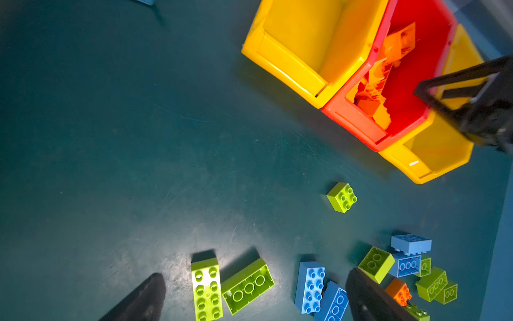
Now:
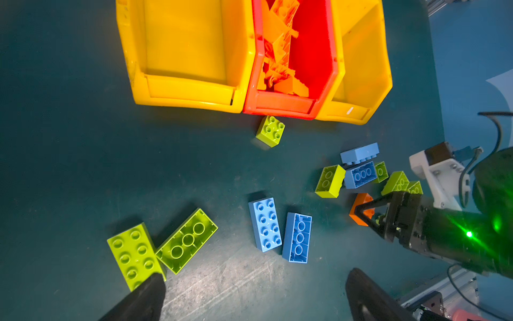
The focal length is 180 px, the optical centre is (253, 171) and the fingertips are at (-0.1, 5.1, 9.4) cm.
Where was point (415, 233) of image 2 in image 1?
out of view
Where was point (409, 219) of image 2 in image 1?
out of view
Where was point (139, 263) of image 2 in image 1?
[208, 297]
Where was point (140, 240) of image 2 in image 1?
[214, 279]
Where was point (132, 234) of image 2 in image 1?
[211, 273]
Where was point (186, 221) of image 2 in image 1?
[251, 270]
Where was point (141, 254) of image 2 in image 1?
[212, 291]
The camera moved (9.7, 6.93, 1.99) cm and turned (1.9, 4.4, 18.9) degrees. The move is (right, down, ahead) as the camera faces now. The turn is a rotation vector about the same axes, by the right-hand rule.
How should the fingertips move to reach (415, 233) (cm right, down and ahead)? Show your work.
Match in image 1: out of view, so can't triangulate
Depth ≈ 22.1 cm
Right of the camera ≈ 20.0 cm
Down from the camera ≈ 7.0 cm
Offset = (right, down, depth) − fingertips = (20.0, 7.0, 22.1) − (-0.1, 5.1, 9.4) = (20.1, 1.9, 12.7) cm
Would the fingertips close on that exact spot? no
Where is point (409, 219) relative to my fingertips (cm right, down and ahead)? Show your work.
Match in image 1: out of view, so can't triangulate
Depth ≈ 22.5 cm
Right of the camera ≈ 19.6 cm
Down from the camera ≈ 5.5 cm
Offset = (right, down, depth) − fingertips = (19.6, 5.5, 22.5) − (-0.1, 5.1, 9.4) = (19.7, 0.4, 13.1) cm
Would the fingertips close on that exact spot? no
